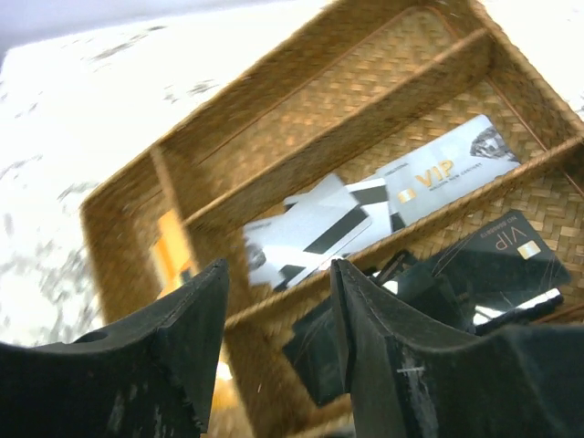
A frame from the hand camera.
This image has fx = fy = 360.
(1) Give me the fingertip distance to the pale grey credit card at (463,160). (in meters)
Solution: 0.174 m
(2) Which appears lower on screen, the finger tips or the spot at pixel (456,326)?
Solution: the spot at pixel (456,326)
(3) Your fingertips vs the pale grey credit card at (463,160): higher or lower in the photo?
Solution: lower
